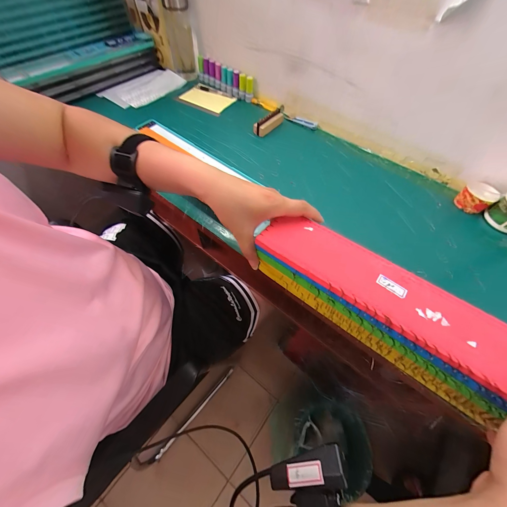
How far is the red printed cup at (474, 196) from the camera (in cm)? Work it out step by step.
Edges: (459, 209), (491, 186)
Real size ≈ 8.3 cm
Size in the image = √((491 − 459)² + (209 − 186)²) = 39 px
Focal length ≈ 230 px
Distance from the camera = focal length × real size ÷ size in the image = 230 × 8.3 ÷ 39 = 48.9 cm
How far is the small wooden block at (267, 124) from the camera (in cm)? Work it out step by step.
Edges: (253, 131), (284, 117)
Real size ≈ 9.1 cm
Size in the image = √((284 − 253)² + (131 − 117)²) = 34 px
Distance from the camera = focal length × real size ÷ size in the image = 230 × 9.1 ÷ 34 = 61.6 cm
